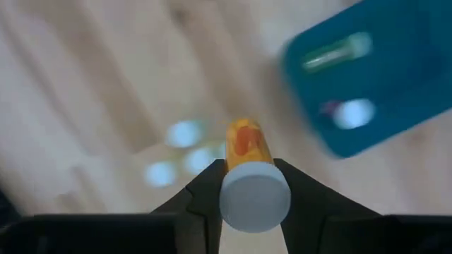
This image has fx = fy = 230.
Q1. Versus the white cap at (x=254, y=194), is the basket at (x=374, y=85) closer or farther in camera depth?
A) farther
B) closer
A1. A)

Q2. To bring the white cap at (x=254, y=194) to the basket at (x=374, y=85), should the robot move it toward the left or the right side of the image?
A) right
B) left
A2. A)

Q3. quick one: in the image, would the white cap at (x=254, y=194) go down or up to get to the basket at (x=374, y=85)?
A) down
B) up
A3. B)

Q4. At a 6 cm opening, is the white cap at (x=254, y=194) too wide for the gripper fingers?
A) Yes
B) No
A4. B)

